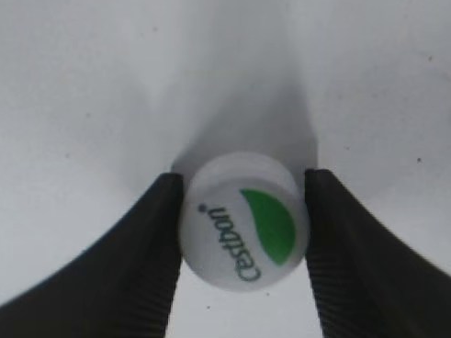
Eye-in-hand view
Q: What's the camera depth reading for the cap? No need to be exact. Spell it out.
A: Ten centimetres
